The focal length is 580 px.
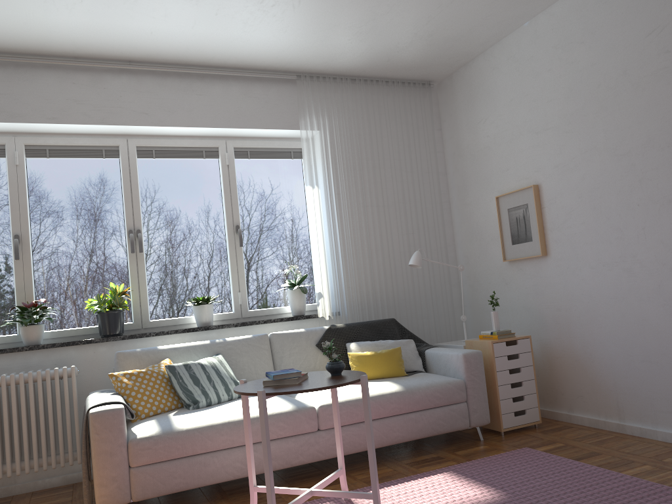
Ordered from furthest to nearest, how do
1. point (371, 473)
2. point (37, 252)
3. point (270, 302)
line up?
point (270, 302)
point (37, 252)
point (371, 473)

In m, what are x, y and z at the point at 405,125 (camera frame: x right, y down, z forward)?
(0.61, -1.19, 5.07)

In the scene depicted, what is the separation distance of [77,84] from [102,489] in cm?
277

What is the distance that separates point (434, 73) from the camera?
16.6 ft

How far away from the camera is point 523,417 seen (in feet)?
13.2

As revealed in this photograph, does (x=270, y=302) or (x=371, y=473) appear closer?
(x=371, y=473)

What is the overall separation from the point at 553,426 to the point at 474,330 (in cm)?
120

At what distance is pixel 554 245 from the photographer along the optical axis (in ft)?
13.6

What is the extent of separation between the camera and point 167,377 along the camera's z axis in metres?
3.63

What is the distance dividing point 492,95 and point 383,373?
240 cm

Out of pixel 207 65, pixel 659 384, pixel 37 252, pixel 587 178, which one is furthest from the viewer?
pixel 207 65

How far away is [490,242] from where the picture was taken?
481cm

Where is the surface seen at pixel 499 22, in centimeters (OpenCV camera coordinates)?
(119, -174, 422)

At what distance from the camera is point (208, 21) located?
3.77 m

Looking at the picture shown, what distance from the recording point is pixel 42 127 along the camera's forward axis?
13.4 feet

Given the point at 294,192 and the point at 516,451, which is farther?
the point at 294,192

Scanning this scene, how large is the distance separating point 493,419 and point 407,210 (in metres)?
1.90

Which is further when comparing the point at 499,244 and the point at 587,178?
the point at 499,244

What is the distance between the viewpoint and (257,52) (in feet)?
14.1

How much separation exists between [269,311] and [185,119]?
1.64m

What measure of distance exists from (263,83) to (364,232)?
1460 mm

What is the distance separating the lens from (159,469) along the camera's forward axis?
3022mm

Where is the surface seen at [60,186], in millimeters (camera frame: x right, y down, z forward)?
(-2016, -557, 4260)
